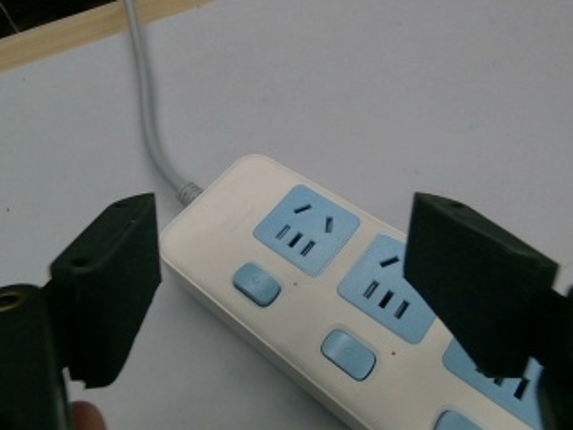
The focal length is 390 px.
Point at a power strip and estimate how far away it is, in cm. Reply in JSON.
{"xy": [285, 258], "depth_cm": 15.7}
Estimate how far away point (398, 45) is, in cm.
27.7
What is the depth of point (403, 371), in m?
0.130
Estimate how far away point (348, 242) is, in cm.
15.9
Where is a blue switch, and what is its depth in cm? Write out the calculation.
Position in the image: (342, 350)
Edge pixels: (326, 337), (370, 370)
Apparent span = √((370 − 326)² + (370 − 337)²) = 55 px
Real span ≈ 1.8 cm
Distance = focal length × real span / apparent span = 390 × 1.8 / 55 = 12.8 cm
